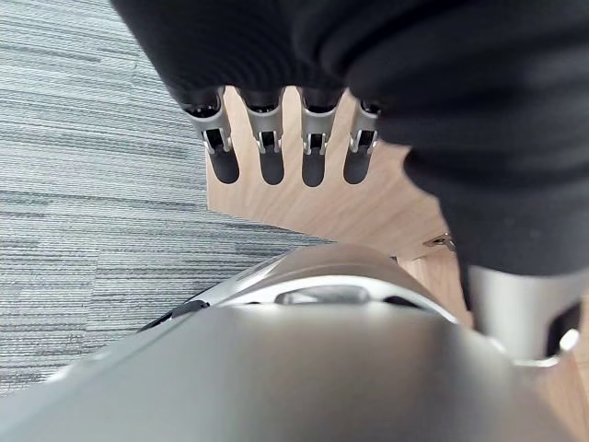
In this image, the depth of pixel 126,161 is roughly 55 centimetres.
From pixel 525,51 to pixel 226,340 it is 8 centimetres.
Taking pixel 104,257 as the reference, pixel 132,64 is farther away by 16 centimetres.
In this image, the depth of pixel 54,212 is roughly 48 centimetres.
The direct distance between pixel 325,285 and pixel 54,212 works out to 56 centimetres.
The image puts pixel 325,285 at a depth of 13 centimetres.
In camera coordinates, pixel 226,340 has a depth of 7 centimetres.
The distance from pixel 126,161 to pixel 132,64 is 26 centimetres.
